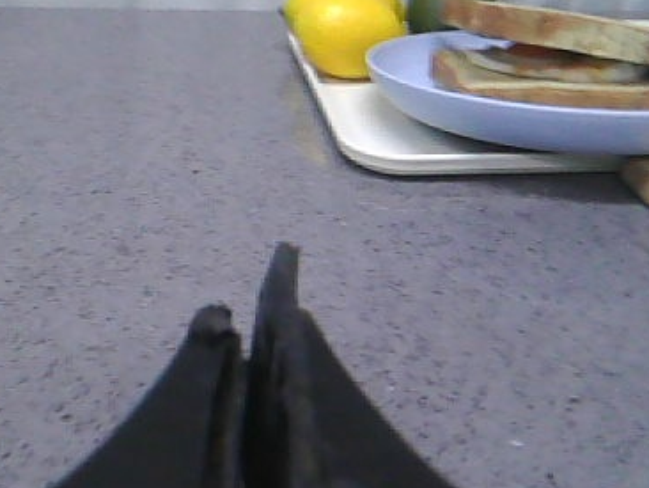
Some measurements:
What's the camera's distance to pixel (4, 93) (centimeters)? Pixel (4, 93) sits about 55.2 cm away.
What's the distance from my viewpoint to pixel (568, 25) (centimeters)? I'd estimate 48.4 cm.
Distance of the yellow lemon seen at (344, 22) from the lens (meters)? Somewhere near 0.567 m.
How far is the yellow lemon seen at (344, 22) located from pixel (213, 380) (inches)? approx 19.7 in
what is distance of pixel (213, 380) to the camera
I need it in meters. Maybe 0.094 m.
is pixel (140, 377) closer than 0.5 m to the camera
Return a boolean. True
